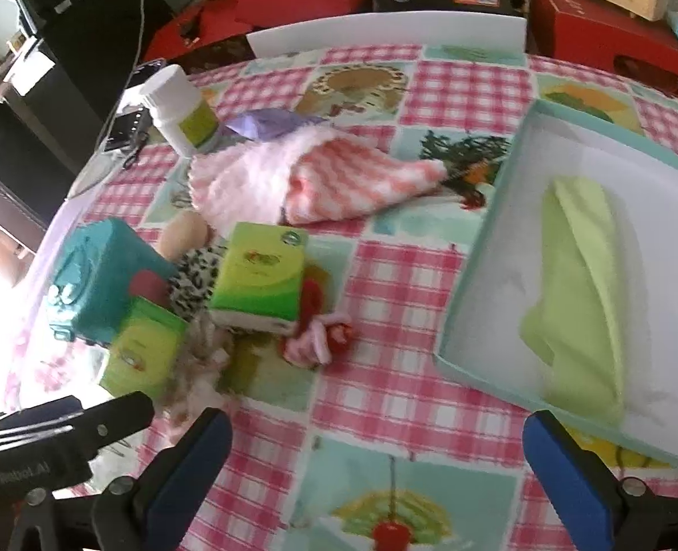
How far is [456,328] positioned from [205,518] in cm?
19.2

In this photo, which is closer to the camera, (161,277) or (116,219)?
(116,219)

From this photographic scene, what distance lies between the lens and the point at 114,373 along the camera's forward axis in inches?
6.87

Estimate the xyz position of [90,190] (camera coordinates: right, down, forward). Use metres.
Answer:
(-0.359, -0.129, 0.403)

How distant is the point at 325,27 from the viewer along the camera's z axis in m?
0.412

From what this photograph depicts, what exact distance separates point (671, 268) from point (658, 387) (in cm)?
8.8

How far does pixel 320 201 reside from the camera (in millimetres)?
233

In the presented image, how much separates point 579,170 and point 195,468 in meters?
0.293

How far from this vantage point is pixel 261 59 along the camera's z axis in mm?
429

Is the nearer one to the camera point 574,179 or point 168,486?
point 168,486

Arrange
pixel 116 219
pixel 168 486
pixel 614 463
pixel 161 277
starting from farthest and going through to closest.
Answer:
pixel 161 277 > pixel 116 219 > pixel 614 463 > pixel 168 486

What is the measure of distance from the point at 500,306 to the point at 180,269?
20.5 centimetres

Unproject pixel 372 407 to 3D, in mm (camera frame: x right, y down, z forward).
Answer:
(18, 72, 182)

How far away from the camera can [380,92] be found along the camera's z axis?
320 millimetres

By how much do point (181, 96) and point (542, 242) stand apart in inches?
13.24

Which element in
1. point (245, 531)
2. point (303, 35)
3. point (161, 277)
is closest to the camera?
point (245, 531)

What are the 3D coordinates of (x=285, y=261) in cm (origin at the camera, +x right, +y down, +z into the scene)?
(-3.0, -0.8, 19.7)

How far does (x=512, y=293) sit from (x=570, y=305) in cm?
3.6

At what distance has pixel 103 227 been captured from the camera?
0.196 meters

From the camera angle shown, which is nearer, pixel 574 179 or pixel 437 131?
pixel 574 179

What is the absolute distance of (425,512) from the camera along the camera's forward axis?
145 millimetres

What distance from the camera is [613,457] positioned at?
5.00 inches

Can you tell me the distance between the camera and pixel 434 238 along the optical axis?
0.222 metres
